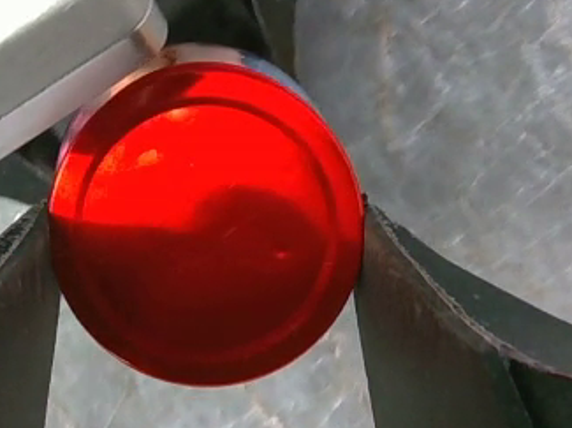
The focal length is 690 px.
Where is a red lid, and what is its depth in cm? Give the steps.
Location: (210, 206)
Opposite edges: (74, 312), (335, 138)
Apparent span = sqrt((335 - 74)**2 + (312 - 138)**2) = 314 px
Physical span ~ 6.2 cm
Distance = focal length * physical span / apparent span = 690 * 6.2 / 314 = 13.6 cm
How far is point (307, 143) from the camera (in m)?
0.13
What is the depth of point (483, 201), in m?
0.27
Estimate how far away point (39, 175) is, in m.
0.20
